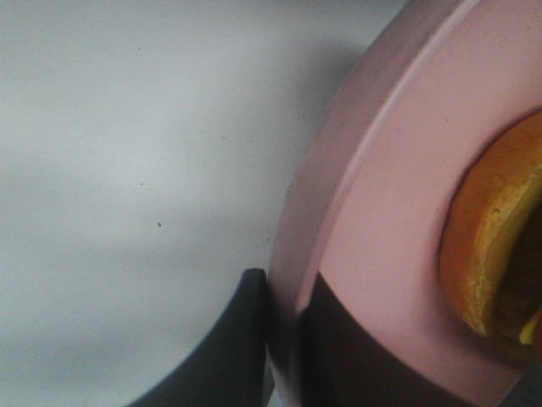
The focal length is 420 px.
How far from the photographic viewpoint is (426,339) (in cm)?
15.9

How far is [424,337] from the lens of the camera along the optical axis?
15.8cm

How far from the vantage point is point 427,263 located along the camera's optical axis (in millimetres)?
153

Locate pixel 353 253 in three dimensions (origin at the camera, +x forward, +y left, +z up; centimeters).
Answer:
(13.2, -2.6, -2.1)

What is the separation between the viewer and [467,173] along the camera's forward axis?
148 millimetres

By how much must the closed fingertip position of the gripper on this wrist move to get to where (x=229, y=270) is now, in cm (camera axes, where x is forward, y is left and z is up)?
(11.1, 2.3, -1.4)

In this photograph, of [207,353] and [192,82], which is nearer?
[207,353]

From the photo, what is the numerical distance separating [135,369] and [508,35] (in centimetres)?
21.4

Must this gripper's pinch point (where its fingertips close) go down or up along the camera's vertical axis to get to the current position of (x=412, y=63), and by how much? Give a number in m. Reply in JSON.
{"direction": "up", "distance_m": 0.054}

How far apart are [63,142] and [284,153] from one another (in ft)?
0.354

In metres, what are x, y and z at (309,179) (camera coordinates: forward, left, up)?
(0.093, -0.008, 0.002)

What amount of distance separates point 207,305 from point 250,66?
0.127 m

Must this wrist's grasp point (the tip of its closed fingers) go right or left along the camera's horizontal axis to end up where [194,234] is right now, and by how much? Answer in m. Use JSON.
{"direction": "left", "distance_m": 0.039}

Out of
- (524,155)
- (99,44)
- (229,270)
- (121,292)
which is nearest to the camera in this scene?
(524,155)

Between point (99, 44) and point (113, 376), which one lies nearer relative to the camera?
point (99, 44)

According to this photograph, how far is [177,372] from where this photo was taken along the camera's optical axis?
69 mm

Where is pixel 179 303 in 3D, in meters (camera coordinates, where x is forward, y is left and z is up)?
(0.219, 0.048, -0.059)

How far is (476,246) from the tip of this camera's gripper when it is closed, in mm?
72

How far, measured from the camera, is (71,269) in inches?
7.21

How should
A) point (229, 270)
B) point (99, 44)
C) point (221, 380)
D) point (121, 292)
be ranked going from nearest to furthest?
point (221, 380) → point (99, 44) → point (121, 292) → point (229, 270)

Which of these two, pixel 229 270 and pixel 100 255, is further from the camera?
pixel 229 270

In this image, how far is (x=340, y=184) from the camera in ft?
0.266

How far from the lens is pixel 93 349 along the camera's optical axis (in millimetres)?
201

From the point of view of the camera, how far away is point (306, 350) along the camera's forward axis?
7.8cm

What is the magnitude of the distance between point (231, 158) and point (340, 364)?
14.9cm

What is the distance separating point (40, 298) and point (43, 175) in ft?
0.174

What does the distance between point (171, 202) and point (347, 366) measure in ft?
0.468
